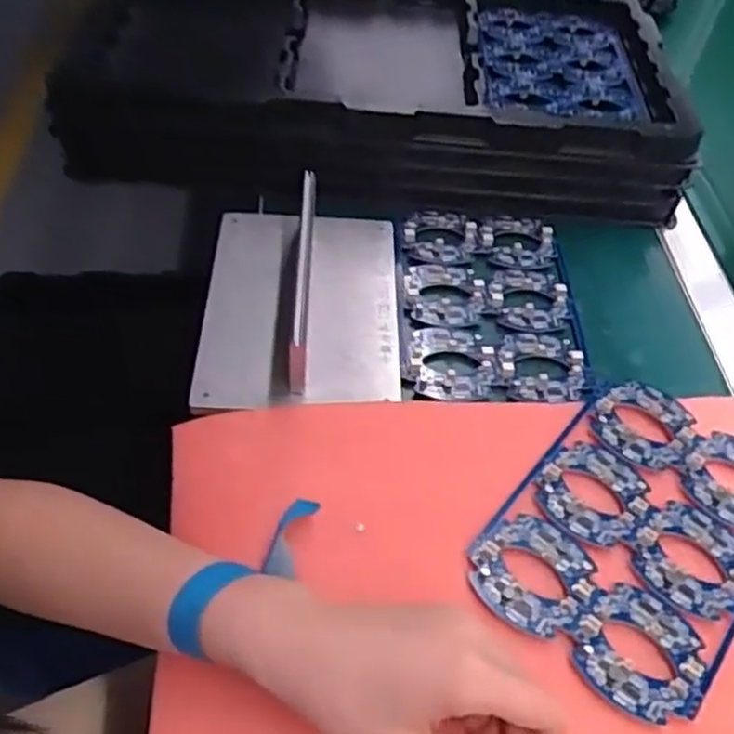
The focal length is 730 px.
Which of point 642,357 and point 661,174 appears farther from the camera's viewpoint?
point 661,174

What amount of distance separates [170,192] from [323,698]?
0.491 m

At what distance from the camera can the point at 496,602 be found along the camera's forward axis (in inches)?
15.83

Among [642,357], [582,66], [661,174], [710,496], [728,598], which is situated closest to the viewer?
[728,598]

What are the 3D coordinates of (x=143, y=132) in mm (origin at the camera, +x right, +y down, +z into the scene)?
(-185, -194, 607)

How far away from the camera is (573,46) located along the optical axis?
2.303 feet

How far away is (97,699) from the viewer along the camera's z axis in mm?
580

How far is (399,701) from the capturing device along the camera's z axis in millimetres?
306

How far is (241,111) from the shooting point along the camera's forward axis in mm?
582

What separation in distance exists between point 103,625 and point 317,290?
0.277m

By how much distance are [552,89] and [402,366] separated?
31.8 centimetres

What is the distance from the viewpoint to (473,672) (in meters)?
0.304

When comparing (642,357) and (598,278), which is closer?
(642,357)

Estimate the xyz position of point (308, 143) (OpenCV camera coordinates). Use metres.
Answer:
(-0.047, -0.181, 0.593)

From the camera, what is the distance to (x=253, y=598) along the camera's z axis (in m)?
0.349

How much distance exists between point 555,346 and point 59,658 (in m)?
0.463

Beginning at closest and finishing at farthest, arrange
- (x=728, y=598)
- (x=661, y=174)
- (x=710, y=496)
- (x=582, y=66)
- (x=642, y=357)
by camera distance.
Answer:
(x=728, y=598) → (x=710, y=496) → (x=642, y=357) → (x=661, y=174) → (x=582, y=66)

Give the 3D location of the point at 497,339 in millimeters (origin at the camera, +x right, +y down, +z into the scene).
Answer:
(96, -20, 542)

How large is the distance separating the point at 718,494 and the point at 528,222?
278 mm

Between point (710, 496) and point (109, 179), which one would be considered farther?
point (109, 179)

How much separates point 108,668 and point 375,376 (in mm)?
333

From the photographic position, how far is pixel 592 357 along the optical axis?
0.538m

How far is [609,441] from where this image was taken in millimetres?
476
